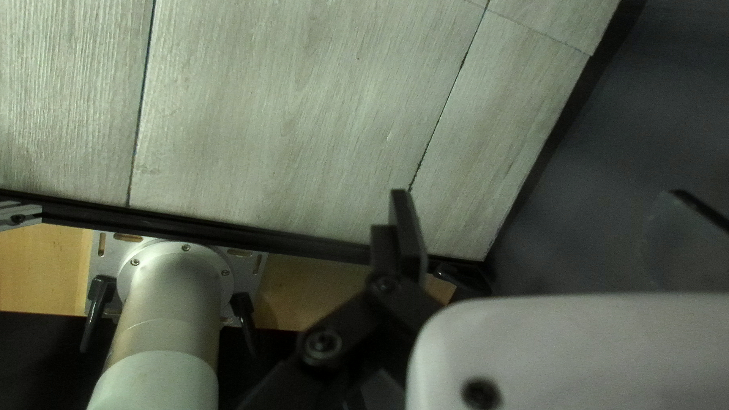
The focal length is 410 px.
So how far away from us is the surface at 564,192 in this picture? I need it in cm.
54
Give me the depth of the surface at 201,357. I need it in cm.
35
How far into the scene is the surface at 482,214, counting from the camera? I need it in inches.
22
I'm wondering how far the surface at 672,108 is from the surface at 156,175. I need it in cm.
55
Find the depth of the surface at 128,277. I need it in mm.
455
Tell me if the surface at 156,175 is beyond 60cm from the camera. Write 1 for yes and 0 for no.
0
